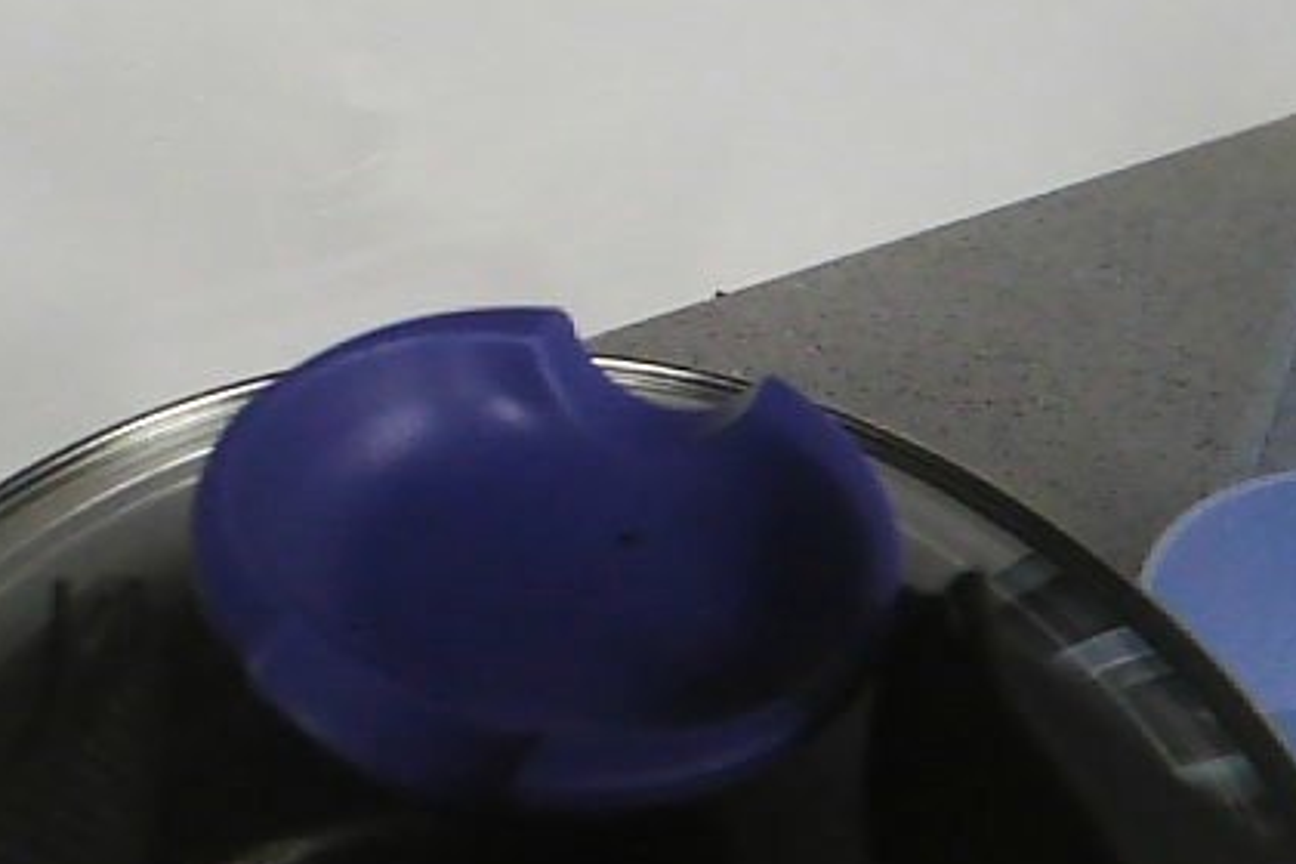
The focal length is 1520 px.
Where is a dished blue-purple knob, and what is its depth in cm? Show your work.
Position in the image: (519, 581)
Opposite edges: (195, 558), (896, 558)
Size in the image = 896 - 195 = 701 px
Physical size ≈ 5.3 cm
Distance = focal length · physical size / size in the image = 1520 · 5.3 / 701 = 11.5 cm
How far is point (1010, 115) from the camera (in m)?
0.577
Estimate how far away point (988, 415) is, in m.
0.478
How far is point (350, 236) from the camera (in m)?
0.438
